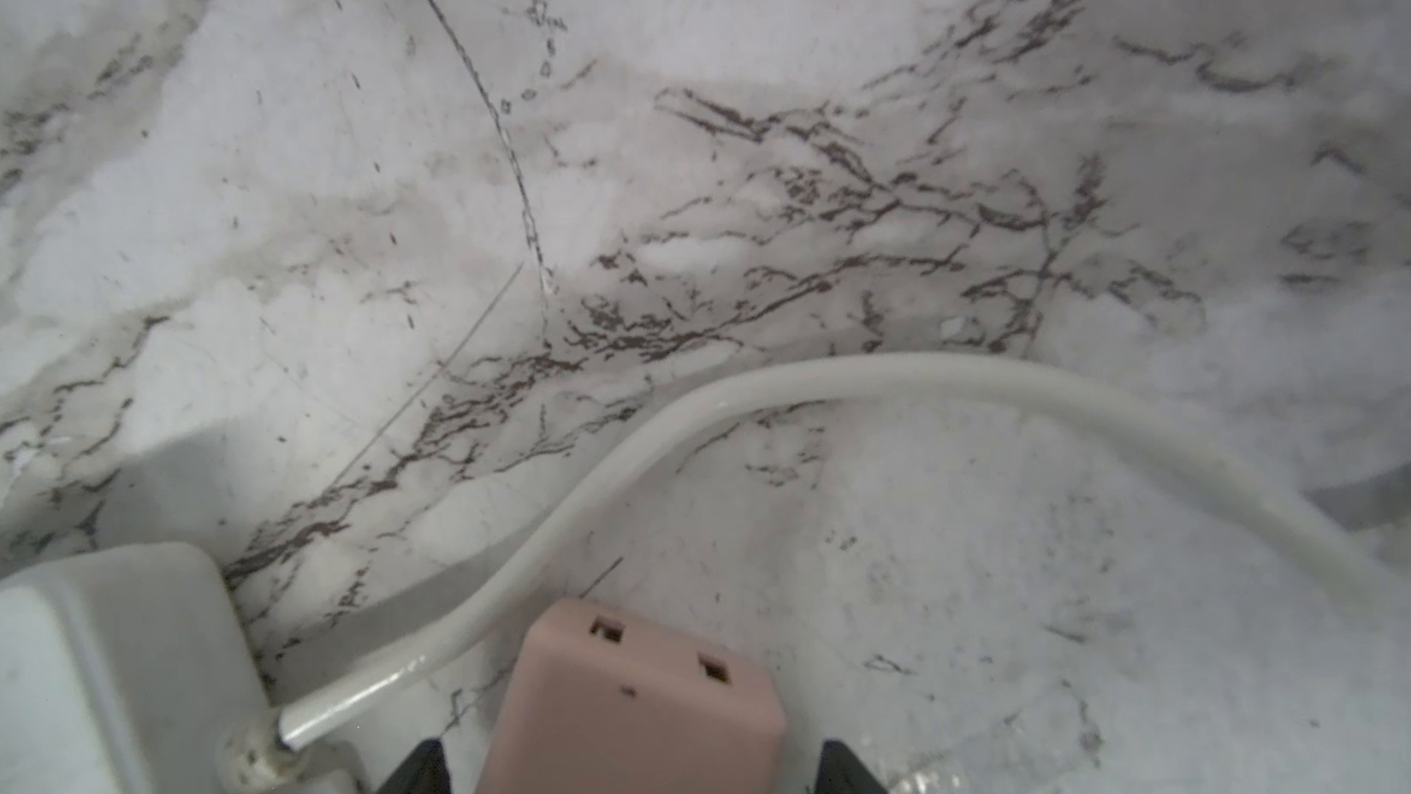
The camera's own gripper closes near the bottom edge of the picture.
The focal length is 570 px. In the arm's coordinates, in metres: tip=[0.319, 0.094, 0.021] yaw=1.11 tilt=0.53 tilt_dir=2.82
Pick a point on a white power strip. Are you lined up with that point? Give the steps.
White power strip: pixel (17, 758)
Where the gripper would land: (644, 781)
Error right in the image ~ -0.088 m
Error up in the image ~ 0.009 m
Image right, in the arm's axes = (cos(yaw), sin(yaw)) = (cos(1.11), sin(1.11)) = (0.445, 0.896)
Image up, in the arm's axes = (-sin(yaw), cos(yaw)) = (-0.896, 0.445)
Move = error right * image right + error up * image up = -0.088 * (0.445, 0.896) + 0.009 * (-0.896, 0.445) = (-0.047, -0.075) m
Target = tip + move = (0.319, 0.094) + (-0.047, -0.075) = (0.272, 0.019) m
Distance to move = sqrt((-0.047)**2 + (-0.075)**2) = 0.089 m
Lined up (within 0.02 m)? 0.089 >= 0.02, so no
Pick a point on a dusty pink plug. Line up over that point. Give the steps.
Dusty pink plug: pixel (640, 712)
Where the gripper would land: (644, 781)
Error right in the image ~ 0.001 m
Error up in the image ~ 0.016 m
Image right, in the arm's axes = (cos(yaw), sin(yaw)) = (cos(1.11), sin(1.11)) = (0.445, 0.896)
Image up, in the arm's axes = (-sin(yaw), cos(yaw)) = (-0.896, 0.445)
Move = error right * image right + error up * image up = 0.001 * (0.445, 0.896) + 0.016 * (-0.896, 0.445) = (-0.014, 0.008) m
Target = tip + move = (0.319, 0.094) + (-0.014, 0.008) = (0.305, 0.102) m
Distance to move = sqrt((-0.014)**2 + 0.008**2) = 0.016 m
Lined up to begin with (within 0.02 m)? 0.016 < 0.02, so yes
